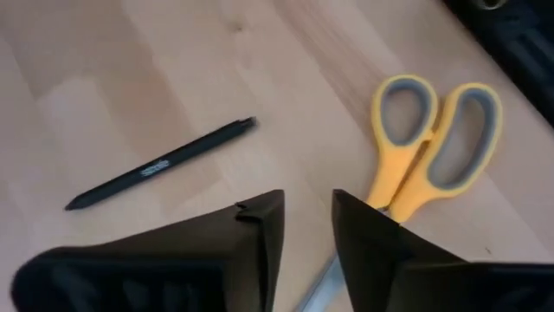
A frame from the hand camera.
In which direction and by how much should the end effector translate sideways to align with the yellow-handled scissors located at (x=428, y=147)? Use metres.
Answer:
0.080m right
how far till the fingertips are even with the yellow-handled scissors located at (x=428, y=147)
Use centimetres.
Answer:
6.5cm
